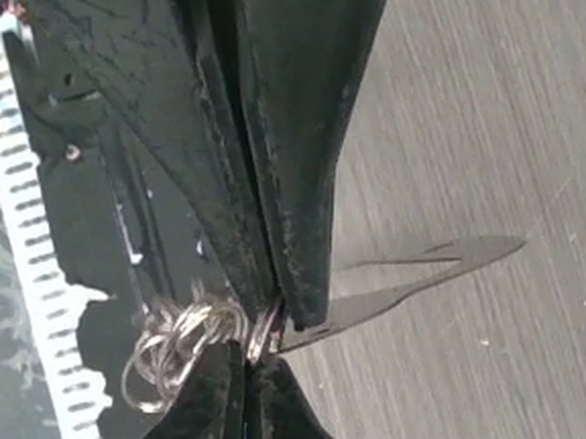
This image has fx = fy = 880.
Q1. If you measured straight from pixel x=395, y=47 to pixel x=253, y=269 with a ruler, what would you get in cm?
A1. 36.0 cm.

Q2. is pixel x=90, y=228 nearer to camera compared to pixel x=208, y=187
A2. No.

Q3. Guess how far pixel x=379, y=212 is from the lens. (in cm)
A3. 48.0 cm.

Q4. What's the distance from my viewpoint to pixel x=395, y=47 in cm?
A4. 48.1 cm.

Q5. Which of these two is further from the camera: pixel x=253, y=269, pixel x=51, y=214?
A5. Pixel x=51, y=214.

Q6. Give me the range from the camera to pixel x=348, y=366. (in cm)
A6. 48.0 cm.

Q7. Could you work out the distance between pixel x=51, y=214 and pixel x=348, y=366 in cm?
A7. 19.0 cm.

